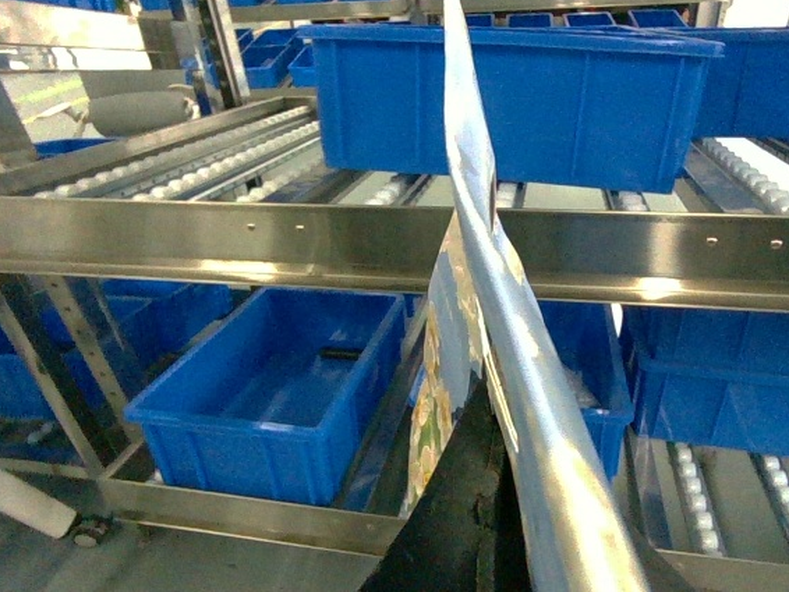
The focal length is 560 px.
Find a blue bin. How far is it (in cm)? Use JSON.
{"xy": [230, 442], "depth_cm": 88.6}
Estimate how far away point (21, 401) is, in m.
1.229
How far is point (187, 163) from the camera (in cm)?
101.7
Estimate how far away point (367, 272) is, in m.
0.590
